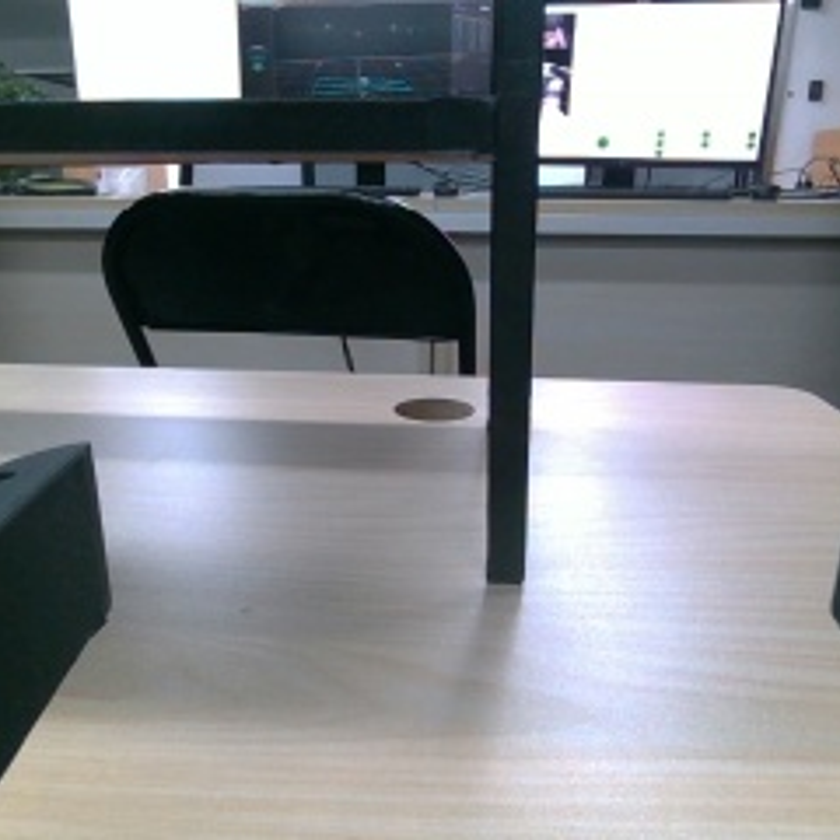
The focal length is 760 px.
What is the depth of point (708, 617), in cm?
25.2
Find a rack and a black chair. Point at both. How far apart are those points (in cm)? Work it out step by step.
Rack: at (512, 351), depth ≈ 22.1 cm
Black chair: at (288, 278), depth ≈ 86.4 cm
Difference across the image ≈ 21.0 cm
Depth difference = 86.4 − 22.1 = 64.3 cm
Straight-line distance = √(difference across the image² + depth difference²) = √(21.0² + 64.3²) = 67.6 cm
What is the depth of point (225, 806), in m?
0.173
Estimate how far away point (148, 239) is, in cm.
87.3
